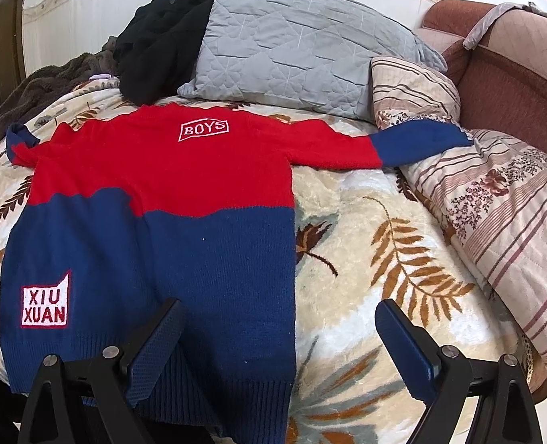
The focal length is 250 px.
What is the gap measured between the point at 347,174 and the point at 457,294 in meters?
0.219

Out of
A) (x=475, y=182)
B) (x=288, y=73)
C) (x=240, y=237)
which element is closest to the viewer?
(x=240, y=237)

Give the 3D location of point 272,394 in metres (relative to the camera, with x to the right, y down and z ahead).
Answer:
(-0.002, 0.115, 0.135)

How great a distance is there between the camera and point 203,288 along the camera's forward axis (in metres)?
0.179

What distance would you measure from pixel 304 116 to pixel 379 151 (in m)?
0.197

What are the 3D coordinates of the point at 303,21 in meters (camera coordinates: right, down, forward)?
(0.067, -0.473, 0.432)

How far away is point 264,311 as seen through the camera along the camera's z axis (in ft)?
0.563

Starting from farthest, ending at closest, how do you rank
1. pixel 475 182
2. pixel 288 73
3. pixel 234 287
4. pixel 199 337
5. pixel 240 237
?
pixel 288 73 > pixel 475 182 > pixel 240 237 > pixel 234 287 > pixel 199 337

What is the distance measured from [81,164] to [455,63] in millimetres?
911

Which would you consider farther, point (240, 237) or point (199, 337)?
point (240, 237)

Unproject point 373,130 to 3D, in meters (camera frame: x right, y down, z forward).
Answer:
(0.220, -0.206, 0.488)

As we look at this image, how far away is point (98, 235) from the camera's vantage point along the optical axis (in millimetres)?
197

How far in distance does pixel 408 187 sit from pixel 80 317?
1.455 ft

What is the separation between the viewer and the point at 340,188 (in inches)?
12.44

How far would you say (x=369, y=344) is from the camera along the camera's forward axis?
175 mm

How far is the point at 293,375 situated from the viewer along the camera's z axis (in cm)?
14.4

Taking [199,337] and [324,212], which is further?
[324,212]

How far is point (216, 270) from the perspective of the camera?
191mm

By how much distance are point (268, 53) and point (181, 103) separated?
0.227 metres

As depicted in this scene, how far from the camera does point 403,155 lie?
13.65 inches

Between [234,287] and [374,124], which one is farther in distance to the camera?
[374,124]

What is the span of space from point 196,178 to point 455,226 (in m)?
0.331

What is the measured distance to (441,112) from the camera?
1.418 ft
